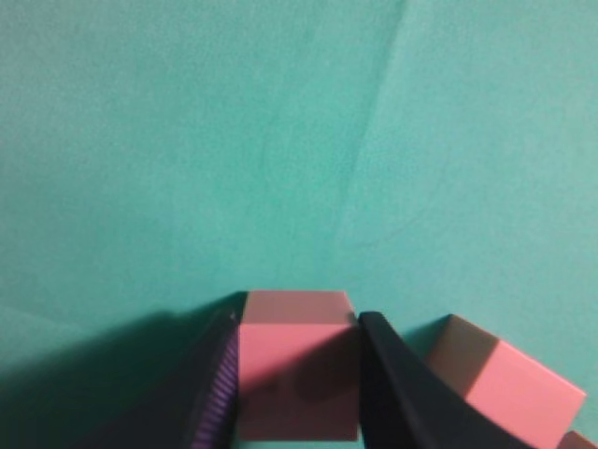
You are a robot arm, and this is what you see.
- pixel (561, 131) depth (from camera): 0.162m
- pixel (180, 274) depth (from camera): 0.146m
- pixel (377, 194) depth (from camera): 0.154m
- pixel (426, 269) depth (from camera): 0.155m
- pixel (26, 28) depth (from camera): 0.143m
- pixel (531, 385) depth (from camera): 0.130m
